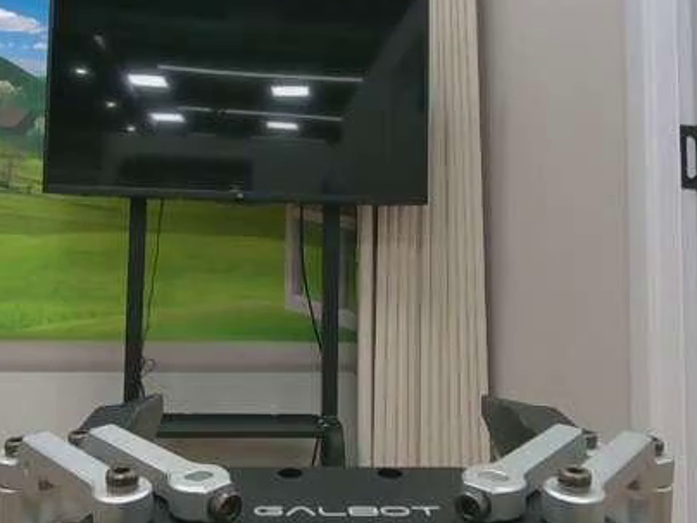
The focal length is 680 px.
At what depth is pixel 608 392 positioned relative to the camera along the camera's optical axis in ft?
4.75

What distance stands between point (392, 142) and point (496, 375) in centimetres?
70.6

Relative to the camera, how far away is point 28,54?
5.905ft

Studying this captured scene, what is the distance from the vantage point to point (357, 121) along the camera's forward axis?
1731 mm

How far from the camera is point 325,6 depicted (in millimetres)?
1726

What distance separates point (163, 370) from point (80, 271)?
35.4cm

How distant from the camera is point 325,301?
5.989 feet

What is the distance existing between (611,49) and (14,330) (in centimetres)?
160.7

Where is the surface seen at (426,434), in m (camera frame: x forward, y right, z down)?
(1.848, 0.207, 0.464)

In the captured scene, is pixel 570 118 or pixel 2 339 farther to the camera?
pixel 2 339

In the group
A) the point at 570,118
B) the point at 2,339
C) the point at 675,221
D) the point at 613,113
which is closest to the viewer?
the point at 675,221

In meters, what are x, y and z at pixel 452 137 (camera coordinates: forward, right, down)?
(1.923, 0.289, -0.350)

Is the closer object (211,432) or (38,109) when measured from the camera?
(211,432)

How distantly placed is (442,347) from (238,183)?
2.330 ft

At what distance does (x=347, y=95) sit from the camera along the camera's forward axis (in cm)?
172.8

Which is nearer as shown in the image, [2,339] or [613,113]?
[613,113]

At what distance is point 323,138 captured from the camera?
1711 mm

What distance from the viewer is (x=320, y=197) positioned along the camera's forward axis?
1.70 metres

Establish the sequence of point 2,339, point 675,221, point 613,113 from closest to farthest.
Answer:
point 675,221, point 613,113, point 2,339

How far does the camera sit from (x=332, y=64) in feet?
5.66

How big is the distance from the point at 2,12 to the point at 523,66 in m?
1.43

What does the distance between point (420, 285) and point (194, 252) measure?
634 millimetres

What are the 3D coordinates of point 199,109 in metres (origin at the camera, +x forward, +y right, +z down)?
(1.650, -0.372, -0.379)
